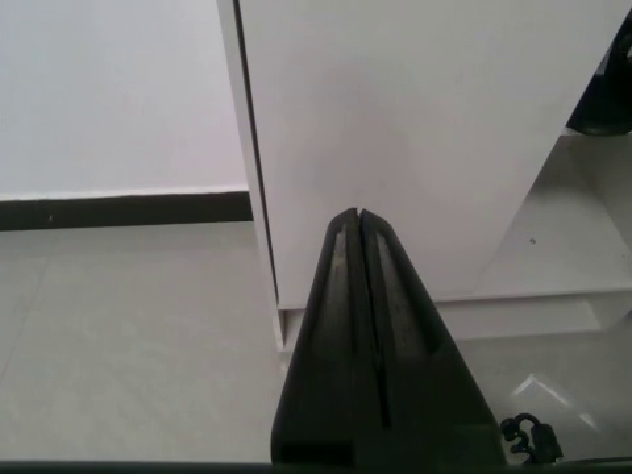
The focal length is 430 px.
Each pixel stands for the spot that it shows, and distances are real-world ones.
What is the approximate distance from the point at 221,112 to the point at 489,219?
33.0cm

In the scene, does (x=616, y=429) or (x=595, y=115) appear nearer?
(x=595, y=115)

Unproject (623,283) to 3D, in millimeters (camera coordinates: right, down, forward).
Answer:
(322, 49, 439)

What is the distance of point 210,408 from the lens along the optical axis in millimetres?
497

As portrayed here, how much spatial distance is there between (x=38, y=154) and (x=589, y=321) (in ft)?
2.453

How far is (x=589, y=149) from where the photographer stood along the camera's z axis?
0.514 meters

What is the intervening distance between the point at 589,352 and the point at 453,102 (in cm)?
45.0

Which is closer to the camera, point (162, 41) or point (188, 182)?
point (162, 41)

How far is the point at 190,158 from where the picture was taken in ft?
1.844

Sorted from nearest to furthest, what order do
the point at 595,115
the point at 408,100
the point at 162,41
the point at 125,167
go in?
1. the point at 408,100
2. the point at 595,115
3. the point at 162,41
4. the point at 125,167

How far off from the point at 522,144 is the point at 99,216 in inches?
21.81

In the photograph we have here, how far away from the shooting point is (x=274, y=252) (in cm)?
37.4

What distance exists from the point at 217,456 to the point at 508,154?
1.386 feet

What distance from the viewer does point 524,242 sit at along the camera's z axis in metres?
0.466

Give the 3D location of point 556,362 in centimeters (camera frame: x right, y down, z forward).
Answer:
(30.6, 16.1, 53.6)

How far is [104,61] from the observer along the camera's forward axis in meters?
0.464

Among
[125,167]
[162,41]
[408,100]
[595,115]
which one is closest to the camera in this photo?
[408,100]

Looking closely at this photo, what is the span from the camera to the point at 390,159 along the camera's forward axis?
303 millimetres

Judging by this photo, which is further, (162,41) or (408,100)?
(162,41)

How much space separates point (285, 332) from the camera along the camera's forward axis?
1.698 feet

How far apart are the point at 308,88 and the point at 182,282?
1.330ft

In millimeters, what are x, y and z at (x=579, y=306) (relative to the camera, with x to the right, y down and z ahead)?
(359, 94, 572)

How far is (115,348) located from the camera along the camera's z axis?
21.07 inches
